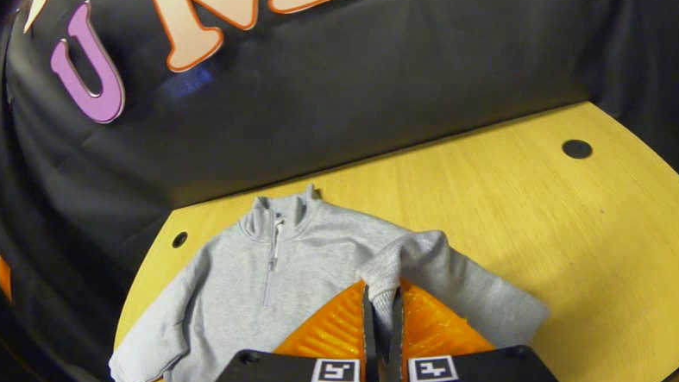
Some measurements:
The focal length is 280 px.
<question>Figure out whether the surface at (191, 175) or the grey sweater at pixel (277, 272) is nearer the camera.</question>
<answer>The grey sweater at pixel (277, 272)</answer>
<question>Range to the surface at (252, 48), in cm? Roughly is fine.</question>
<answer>39 cm</answer>
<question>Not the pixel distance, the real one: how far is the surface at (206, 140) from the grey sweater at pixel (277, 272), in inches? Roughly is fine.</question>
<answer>13 in</answer>
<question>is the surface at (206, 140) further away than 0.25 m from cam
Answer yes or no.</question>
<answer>Yes</answer>
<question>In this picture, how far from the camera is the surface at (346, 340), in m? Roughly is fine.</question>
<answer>0.09 m</answer>
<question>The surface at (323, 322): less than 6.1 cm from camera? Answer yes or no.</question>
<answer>No</answer>
